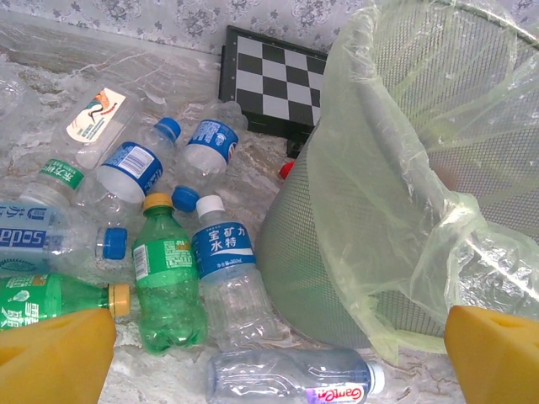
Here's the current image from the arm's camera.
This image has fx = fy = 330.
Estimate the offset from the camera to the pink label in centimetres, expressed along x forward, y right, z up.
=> [31.3, 6.2, -18.1]
